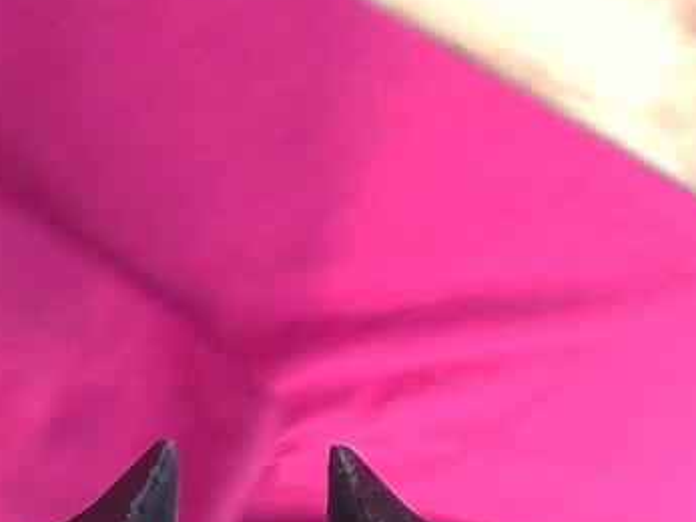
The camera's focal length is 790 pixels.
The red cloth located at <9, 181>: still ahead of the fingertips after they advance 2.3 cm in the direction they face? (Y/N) Y
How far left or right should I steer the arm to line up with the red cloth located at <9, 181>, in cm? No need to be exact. left 5 cm
